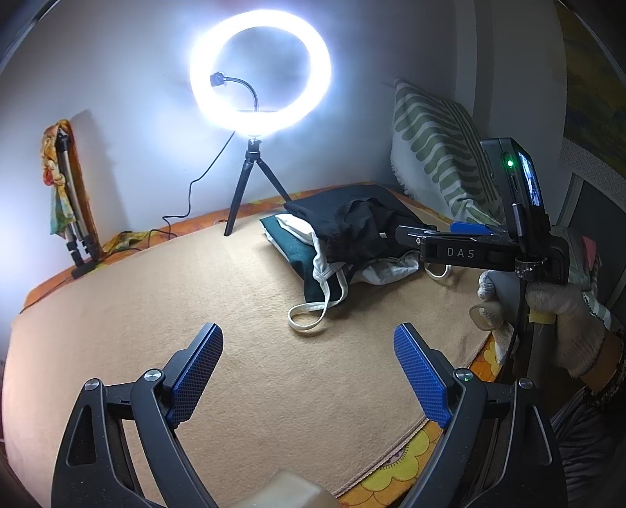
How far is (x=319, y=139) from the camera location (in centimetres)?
61.6

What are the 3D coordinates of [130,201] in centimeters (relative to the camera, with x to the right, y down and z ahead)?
(-40.5, -13.2, 42.5)

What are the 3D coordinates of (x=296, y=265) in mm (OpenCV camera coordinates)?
(-16, 9, 316)

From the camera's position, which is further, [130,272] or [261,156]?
[261,156]

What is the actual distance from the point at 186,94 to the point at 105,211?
12.47 inches

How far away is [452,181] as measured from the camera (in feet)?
1.945

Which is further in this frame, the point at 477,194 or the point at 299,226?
the point at 477,194

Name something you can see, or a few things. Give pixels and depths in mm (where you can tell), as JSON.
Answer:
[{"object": "folded tripod", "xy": [67, 172]}, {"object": "tan blanket", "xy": [235, 313], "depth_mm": 307}, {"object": "small tripod", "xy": [253, 152], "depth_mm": 449}]

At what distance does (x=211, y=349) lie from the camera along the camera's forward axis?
0.093m

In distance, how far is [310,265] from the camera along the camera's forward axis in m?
0.308

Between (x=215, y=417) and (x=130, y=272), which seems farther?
(x=130, y=272)

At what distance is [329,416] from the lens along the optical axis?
0.665 ft

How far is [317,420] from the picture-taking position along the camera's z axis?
20.0cm

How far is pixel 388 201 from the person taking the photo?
42.0 cm

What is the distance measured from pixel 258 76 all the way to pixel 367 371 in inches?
19.74

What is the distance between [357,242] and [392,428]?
232 mm

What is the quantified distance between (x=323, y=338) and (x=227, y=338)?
118mm

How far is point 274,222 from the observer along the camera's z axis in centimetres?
40.0
